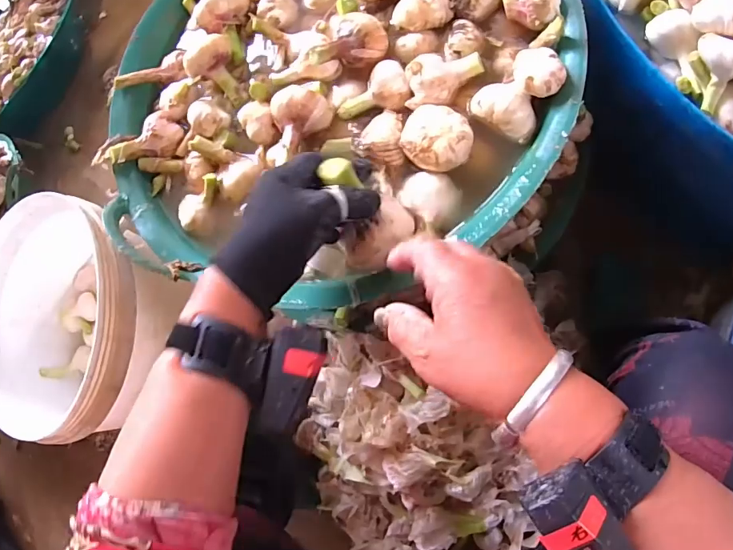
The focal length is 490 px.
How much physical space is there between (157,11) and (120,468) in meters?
0.559

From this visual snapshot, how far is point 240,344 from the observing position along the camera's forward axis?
0.955 feet

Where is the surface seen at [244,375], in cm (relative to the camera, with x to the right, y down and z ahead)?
(-7.7, 6.4, 30.0)

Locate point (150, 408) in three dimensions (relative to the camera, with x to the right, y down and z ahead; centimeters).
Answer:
(-12.5, 7.6, 25.7)

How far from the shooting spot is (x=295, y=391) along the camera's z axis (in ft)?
0.980

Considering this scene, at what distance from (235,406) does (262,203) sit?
0.438 ft

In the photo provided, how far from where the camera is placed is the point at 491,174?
16.95 inches

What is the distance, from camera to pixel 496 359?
0.230 metres

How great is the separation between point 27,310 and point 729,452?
848mm

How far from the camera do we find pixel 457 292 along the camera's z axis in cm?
25.1

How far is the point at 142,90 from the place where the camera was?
0.545 meters

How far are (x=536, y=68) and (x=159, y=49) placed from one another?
0.471 meters

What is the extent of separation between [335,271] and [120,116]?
1.102 ft

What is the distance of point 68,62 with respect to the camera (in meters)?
1.030

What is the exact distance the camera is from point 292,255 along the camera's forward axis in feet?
1.084

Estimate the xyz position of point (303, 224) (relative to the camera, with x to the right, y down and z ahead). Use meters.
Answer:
(-0.042, -0.033, 0.322)

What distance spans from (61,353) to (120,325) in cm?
29.9

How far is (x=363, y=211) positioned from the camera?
1.191ft
